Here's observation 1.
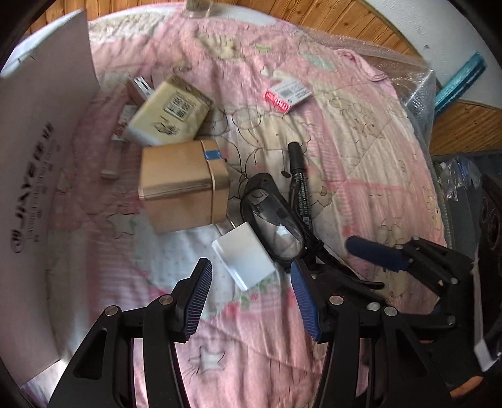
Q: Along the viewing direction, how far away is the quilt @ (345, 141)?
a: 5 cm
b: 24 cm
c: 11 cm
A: b
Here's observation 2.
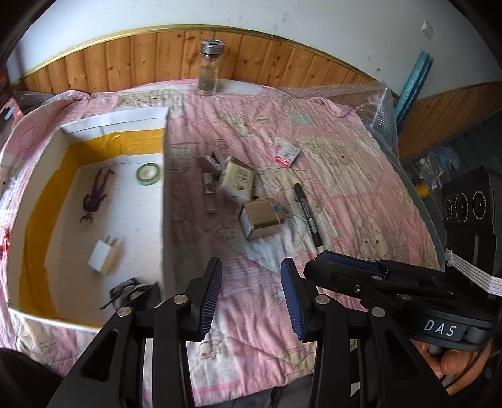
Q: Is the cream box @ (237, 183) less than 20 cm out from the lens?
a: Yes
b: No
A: b
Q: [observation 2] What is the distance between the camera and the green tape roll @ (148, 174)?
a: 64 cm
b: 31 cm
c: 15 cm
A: b
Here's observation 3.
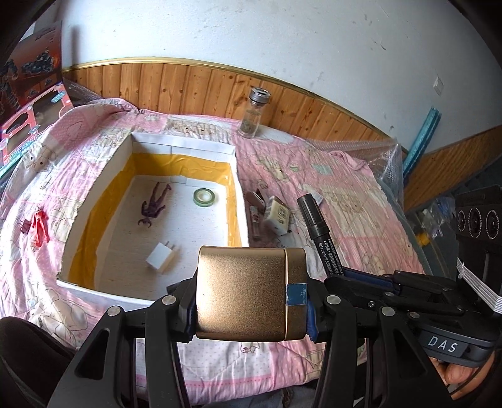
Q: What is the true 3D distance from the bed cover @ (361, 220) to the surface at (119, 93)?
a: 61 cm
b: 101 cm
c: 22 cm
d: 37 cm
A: b
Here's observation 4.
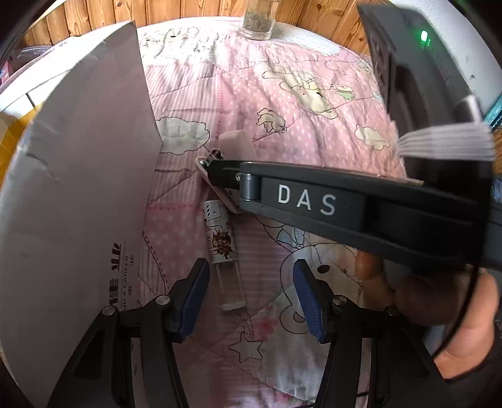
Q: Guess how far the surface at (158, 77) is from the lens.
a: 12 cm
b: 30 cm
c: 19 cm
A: c
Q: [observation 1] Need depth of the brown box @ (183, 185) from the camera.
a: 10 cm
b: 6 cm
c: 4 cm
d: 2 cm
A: a
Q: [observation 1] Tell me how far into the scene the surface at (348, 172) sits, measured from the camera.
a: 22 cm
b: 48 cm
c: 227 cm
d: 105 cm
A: a
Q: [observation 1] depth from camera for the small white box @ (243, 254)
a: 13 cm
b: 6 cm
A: a
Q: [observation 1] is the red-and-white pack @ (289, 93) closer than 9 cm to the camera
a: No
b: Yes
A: a
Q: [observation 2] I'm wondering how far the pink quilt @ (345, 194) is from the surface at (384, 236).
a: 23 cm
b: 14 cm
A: b
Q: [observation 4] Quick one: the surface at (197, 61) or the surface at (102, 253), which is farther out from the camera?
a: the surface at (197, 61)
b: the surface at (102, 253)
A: a
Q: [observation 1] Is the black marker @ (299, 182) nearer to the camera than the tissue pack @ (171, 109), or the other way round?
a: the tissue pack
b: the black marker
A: a
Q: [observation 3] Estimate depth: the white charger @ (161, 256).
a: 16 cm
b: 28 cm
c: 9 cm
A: b
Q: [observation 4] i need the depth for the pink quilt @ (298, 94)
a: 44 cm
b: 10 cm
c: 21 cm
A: c
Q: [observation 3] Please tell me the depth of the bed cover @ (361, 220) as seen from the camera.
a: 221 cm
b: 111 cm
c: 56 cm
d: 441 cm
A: c
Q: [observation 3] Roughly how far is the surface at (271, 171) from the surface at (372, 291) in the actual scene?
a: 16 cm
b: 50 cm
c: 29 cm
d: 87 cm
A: b
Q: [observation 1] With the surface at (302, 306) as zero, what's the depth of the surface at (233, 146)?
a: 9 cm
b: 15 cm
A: a
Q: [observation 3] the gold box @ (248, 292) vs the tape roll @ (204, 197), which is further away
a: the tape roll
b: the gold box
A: a
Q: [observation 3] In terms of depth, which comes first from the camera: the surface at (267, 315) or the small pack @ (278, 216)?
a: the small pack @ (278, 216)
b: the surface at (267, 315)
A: b
